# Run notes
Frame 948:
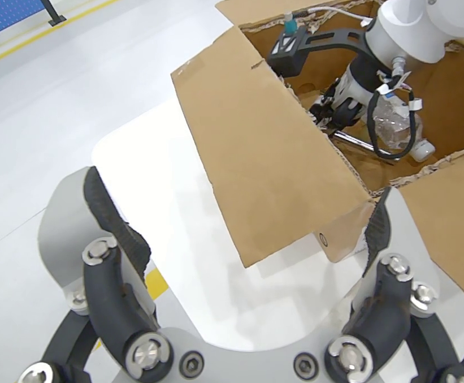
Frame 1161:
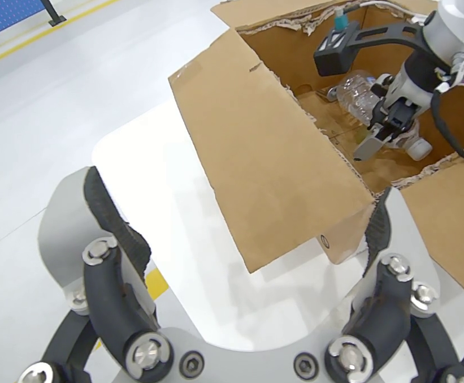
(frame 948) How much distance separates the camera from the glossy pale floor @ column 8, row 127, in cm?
155.7 centimetres
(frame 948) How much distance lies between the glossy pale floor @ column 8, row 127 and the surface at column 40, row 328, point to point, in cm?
120.8 centimetres
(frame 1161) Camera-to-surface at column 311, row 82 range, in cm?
47.7 centimetres
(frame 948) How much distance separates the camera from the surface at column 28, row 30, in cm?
219.3 centimetres
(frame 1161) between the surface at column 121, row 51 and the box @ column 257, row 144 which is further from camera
the surface at column 121, row 51
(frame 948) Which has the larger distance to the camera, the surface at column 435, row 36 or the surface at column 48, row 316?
the surface at column 48, row 316
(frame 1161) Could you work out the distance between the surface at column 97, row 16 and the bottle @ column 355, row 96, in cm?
251.9 centimetres
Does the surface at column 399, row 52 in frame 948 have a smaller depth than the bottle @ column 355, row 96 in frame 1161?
yes
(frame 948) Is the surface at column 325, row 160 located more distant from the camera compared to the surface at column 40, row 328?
no
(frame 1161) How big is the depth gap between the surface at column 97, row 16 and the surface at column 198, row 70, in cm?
180.1 centimetres
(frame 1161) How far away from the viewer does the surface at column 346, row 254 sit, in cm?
31.4 centimetres
